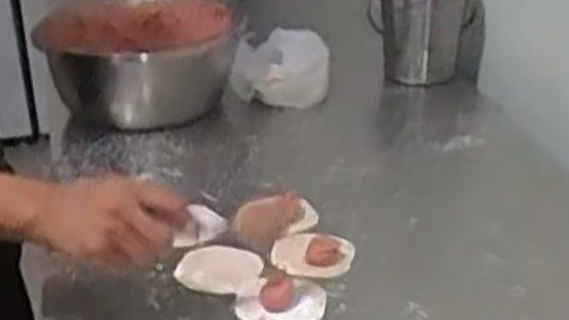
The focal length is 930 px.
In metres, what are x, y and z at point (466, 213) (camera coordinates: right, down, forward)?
(0.186, 0.055, 0.961)

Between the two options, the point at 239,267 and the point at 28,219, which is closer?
the point at 28,219

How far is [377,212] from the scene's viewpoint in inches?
41.88

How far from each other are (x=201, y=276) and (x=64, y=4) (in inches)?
26.07

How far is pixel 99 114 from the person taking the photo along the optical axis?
4.380ft

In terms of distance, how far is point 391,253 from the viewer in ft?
3.27

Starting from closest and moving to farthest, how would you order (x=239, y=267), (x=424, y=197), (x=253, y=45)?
(x=239, y=267)
(x=424, y=197)
(x=253, y=45)

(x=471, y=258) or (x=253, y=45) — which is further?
(x=253, y=45)

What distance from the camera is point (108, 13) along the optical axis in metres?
1.40

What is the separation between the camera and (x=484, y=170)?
99.6cm

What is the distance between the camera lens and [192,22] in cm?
133.4

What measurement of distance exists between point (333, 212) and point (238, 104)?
1.127 ft

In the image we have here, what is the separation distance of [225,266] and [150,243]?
5.54 inches

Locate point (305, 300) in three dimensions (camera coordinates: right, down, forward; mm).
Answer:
(20, 131, 872)

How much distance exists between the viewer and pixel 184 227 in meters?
0.83

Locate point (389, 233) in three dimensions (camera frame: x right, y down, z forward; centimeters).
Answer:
(11.3, 7.9, 101.6)

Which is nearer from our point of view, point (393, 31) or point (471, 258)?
point (471, 258)

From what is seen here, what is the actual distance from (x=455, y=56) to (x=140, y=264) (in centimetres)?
80.4

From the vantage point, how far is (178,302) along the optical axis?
869mm

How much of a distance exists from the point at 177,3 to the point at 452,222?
1.990 feet

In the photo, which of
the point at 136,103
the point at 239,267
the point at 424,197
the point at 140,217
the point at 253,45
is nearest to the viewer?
the point at 140,217

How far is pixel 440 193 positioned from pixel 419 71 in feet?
1.94

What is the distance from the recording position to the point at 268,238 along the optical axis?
1012mm
